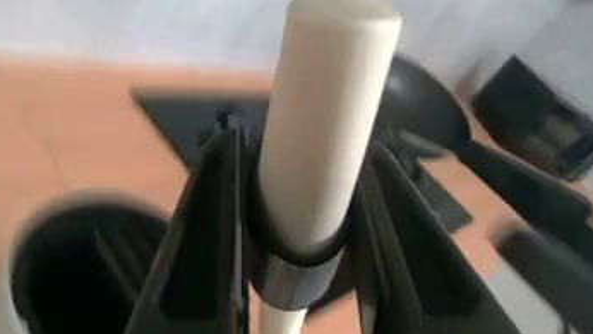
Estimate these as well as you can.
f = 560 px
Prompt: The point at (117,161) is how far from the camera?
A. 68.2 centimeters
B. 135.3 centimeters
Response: A.

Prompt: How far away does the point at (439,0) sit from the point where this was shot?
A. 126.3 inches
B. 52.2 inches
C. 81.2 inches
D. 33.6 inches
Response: B.

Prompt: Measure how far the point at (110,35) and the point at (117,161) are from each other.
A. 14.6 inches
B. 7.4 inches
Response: B.

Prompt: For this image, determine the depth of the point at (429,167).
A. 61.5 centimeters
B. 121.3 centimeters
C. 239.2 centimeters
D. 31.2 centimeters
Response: B.

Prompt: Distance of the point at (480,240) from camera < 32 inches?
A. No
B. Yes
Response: A.

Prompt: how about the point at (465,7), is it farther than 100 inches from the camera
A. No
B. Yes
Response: A.

